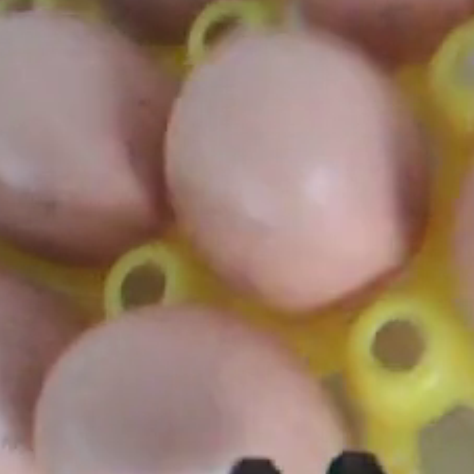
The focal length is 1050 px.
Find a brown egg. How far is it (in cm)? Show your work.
Pixel: (297, 172)
Opposite edges: (196, 70), (396, 269)
Size in the image = √((396 − 196)² + (269 − 70)²) = 282 px
Physical size ≈ 4.4 cm
Depth = focal length × physical size ÷ size in the image = 1050 × 4.4 ÷ 282 = 16.4 cm
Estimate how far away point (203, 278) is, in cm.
17.8
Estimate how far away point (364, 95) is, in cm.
15.7
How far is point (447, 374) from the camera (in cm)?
16.3
